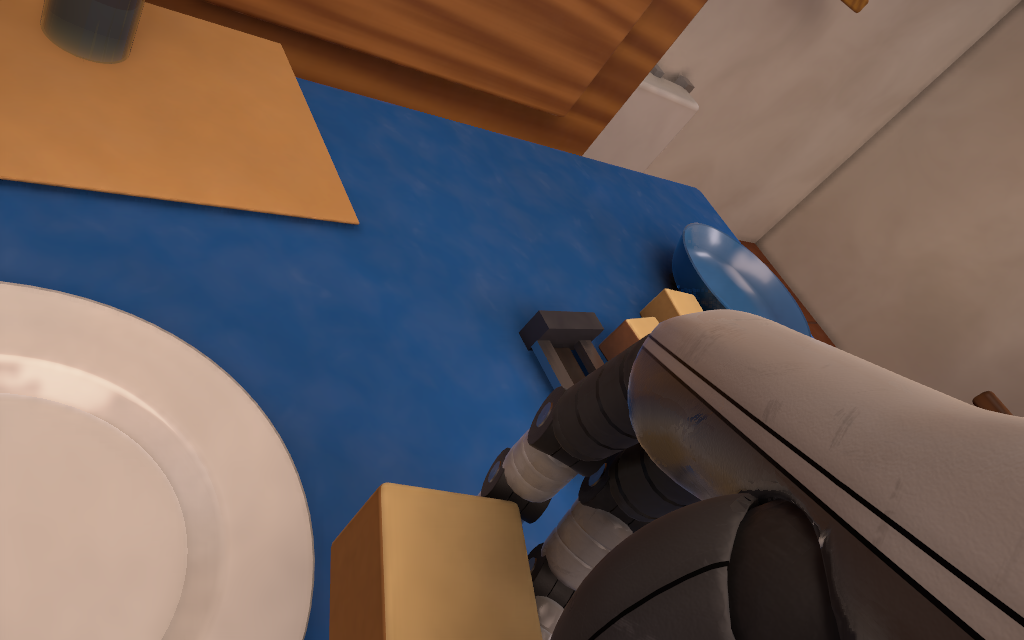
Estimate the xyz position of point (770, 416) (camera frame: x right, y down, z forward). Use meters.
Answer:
(0.041, 0.015, 0.111)

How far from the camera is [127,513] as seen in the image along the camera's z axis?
1.097ft

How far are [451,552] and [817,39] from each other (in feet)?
9.244

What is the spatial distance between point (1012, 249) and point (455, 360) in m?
3.243

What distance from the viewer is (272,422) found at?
41.8 centimetres

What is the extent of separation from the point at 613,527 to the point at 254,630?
0.194 meters

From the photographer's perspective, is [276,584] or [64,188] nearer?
[276,584]

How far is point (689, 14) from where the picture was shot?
3.545 feet

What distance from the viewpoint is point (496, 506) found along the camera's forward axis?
0.232 meters

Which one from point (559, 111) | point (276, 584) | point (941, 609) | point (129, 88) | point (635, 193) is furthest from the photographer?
point (559, 111)

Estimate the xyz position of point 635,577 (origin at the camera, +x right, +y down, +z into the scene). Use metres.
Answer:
(0.019, 0.039, 0.106)

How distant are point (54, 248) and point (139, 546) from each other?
0.637ft

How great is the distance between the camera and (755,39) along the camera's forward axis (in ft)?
7.846

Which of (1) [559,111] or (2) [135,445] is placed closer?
(2) [135,445]

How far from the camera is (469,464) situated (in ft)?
1.597

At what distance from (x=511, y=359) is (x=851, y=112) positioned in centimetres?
306.4

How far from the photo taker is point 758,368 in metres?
0.123

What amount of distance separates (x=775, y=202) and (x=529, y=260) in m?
3.107

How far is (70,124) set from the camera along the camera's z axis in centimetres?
46.9

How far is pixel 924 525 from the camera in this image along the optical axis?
0.080 m

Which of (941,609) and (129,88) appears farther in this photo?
(129,88)

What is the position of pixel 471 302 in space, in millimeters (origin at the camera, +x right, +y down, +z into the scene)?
(-36, -15, 610)

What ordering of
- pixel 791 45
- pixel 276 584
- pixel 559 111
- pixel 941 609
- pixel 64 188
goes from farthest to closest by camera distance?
pixel 791 45 > pixel 559 111 > pixel 64 188 > pixel 276 584 > pixel 941 609
